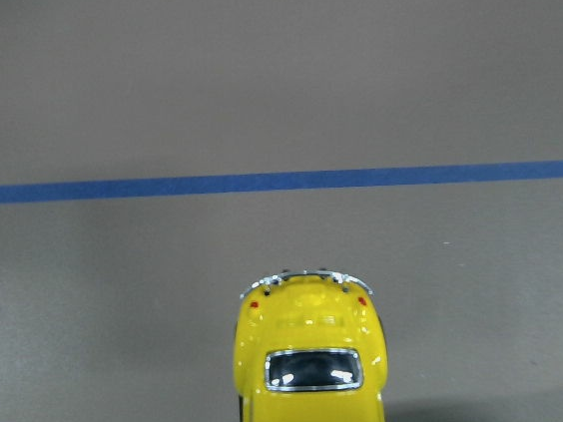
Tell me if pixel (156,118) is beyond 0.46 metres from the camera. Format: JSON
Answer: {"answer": false}
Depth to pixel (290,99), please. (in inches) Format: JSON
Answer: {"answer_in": 10.3}
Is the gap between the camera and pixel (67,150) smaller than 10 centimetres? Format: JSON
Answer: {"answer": false}
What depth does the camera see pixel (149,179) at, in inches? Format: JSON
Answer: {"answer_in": 10.2}
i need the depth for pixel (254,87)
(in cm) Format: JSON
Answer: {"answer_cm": 26.0}
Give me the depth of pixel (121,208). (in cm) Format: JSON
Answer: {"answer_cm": 25.8}
